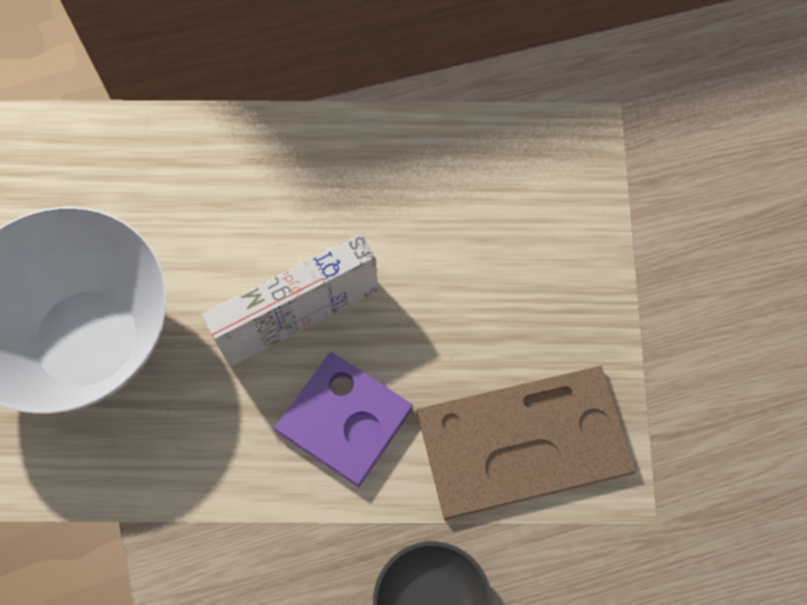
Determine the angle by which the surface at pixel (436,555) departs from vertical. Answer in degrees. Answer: Roughly 42°
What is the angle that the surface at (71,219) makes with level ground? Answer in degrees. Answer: Roughly 72°
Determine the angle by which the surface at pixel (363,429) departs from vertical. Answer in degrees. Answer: Roughly 90°
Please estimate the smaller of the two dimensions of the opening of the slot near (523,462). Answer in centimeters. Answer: Roughly 3 centimeters
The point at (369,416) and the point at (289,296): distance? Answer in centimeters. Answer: Roughly 11 centimeters
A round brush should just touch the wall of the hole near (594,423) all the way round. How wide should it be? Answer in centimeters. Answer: Roughly 2 centimeters
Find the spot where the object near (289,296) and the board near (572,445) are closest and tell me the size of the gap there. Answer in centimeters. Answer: Roughly 10 centimeters
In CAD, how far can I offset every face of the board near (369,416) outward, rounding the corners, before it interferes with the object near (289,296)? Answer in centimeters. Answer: Roughly 3 centimeters
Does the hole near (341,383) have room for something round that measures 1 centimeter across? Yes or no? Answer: Yes
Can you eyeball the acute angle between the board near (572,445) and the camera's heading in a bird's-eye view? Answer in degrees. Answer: Roughly 76°
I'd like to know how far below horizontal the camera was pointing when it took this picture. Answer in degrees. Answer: Roughly 69°
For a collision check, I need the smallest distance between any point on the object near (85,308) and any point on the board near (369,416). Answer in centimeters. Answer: Roughly 10 centimeters
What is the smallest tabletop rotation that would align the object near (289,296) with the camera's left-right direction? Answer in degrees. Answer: Roughly 29°
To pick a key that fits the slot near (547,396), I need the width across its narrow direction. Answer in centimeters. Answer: Roughly 1 centimeter
